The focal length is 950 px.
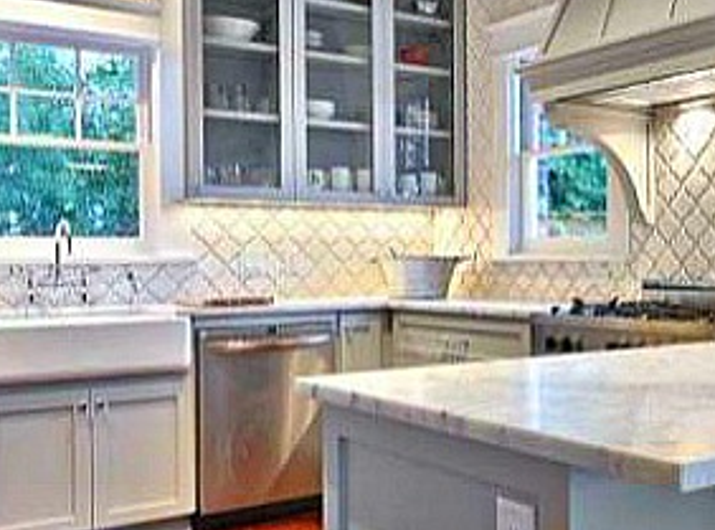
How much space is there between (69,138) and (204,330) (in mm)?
1130

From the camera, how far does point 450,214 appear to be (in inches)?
203

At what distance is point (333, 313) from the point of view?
4356mm

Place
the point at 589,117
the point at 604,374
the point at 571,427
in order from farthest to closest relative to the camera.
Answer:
1. the point at 589,117
2. the point at 604,374
3. the point at 571,427

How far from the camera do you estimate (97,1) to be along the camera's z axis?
4375 millimetres

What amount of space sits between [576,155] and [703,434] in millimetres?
3436

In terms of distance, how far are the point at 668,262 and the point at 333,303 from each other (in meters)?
1.50

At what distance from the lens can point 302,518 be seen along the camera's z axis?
425cm

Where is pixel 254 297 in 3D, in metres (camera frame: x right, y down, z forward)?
(-0.48, 0.16, 4.63)

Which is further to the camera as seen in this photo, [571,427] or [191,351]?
[191,351]

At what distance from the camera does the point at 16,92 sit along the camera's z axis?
4322mm

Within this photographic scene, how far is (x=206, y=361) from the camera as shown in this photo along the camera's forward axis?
4030 millimetres

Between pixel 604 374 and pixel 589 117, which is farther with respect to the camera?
pixel 589 117

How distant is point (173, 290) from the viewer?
4520mm

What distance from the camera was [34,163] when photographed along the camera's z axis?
14.3 ft

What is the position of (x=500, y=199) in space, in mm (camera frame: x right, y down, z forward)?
(728, -332, 4763)

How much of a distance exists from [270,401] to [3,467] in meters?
1.06

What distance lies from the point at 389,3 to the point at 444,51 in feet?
1.33

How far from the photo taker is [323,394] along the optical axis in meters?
1.56

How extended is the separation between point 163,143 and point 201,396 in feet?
3.88

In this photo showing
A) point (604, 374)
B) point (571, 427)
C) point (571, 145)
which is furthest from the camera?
point (571, 145)

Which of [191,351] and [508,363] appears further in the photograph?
[191,351]

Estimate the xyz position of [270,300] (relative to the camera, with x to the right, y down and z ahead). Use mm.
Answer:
(-401, 168, 4554)
